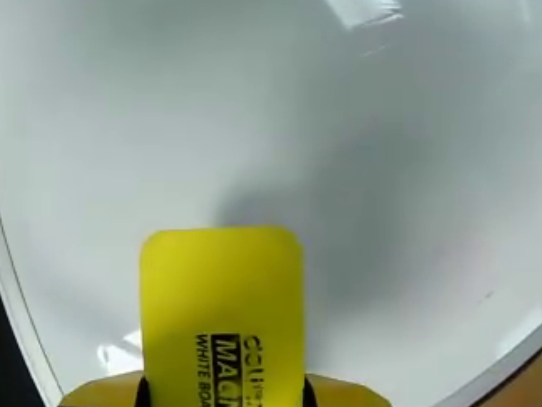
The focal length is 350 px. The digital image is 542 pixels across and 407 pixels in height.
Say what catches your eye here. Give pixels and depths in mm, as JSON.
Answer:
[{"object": "flat yellow rectangular eraser", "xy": [221, 352], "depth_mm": 89}]

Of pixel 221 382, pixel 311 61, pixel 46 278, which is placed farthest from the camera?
pixel 311 61

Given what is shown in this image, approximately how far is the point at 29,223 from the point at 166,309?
14.5 cm

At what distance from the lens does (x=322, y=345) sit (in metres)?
0.177

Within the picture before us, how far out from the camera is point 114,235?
178mm

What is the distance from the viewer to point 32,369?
0.161 meters

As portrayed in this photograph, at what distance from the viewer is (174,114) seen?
19.1 centimetres

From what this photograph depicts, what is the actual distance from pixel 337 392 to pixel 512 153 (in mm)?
213

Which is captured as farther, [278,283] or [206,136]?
[206,136]

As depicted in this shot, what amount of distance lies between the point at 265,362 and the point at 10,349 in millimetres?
186

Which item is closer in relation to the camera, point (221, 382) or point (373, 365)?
point (221, 382)

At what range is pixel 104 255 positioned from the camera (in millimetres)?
176

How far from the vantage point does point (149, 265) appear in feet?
0.304

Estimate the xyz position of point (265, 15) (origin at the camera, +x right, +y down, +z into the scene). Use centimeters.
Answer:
(-0.1, -12.1, 20.6)

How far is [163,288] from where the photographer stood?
9.1 centimetres

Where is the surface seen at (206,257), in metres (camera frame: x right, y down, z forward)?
(-0.018, 0.015, 0.095)

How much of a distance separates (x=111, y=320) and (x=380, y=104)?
199mm

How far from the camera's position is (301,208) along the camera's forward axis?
0.188 m
